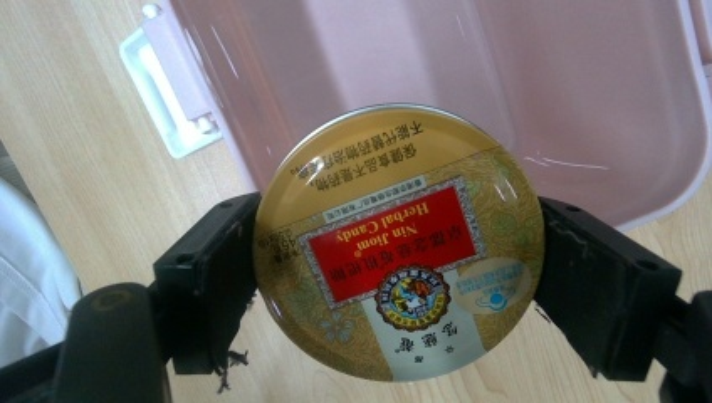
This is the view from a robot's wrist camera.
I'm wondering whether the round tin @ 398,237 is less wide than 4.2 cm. no
